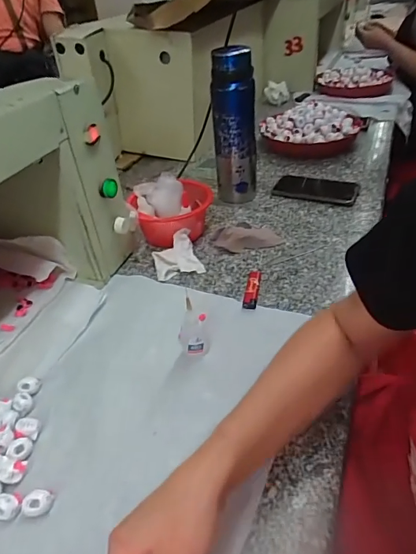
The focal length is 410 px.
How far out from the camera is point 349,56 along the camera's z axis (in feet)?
5.732

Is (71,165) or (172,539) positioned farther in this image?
(71,165)

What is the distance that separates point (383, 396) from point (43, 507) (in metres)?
0.396

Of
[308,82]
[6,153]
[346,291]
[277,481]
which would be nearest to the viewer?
[277,481]

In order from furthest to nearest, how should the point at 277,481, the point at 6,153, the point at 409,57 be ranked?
1. the point at 409,57
2. the point at 6,153
3. the point at 277,481

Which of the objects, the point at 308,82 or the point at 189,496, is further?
the point at 308,82

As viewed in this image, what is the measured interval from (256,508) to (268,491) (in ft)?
0.062

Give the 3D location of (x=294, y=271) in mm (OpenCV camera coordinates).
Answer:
(136, -9, 648)

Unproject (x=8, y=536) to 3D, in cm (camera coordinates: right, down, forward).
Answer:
(-18.0, 23.4, 37.4)

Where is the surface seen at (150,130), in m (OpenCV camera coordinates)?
(-0.145, -0.370, 1.043)

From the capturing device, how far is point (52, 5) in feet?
5.488

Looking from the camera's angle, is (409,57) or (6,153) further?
(409,57)

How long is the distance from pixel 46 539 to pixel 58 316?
0.296 m

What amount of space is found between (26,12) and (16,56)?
0.174 meters

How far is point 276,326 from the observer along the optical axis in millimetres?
557

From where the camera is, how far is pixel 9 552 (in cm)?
36.4

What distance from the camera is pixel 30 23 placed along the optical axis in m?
1.625

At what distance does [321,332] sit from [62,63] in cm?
86.9

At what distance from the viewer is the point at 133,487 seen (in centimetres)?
40.6

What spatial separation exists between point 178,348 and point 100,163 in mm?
292

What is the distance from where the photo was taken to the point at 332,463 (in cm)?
40.4

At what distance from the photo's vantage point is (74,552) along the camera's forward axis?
14.14 inches

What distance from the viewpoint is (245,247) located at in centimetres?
70.3
